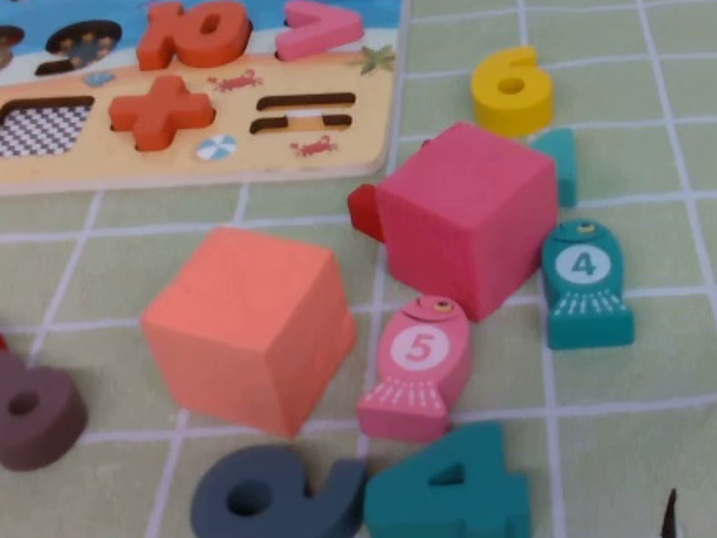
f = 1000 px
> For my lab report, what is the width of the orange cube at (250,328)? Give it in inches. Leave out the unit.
2.1
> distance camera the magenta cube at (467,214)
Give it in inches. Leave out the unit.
10.5
